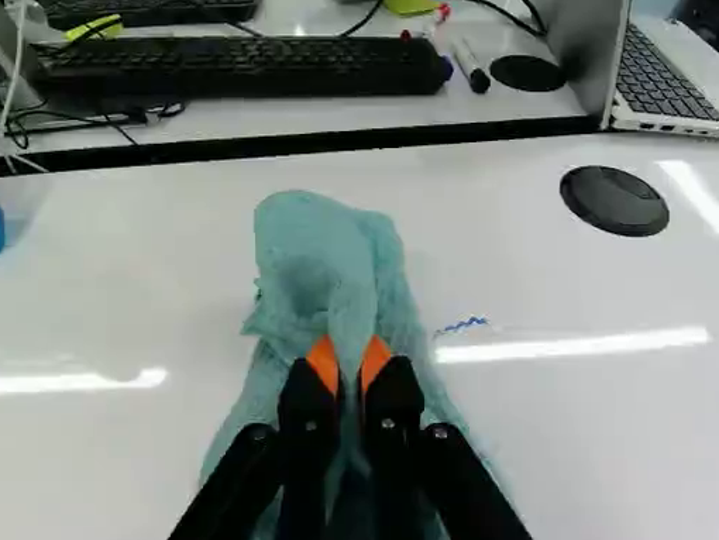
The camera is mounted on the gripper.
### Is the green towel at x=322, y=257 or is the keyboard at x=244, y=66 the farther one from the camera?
The keyboard

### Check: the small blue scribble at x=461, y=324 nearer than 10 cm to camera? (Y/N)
N

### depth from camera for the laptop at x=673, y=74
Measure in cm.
Around 41.6 cm

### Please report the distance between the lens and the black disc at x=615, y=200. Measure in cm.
Around 30.4 cm

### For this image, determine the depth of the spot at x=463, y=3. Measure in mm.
Around 565 mm

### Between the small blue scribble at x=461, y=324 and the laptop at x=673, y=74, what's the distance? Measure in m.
Around 0.448 m

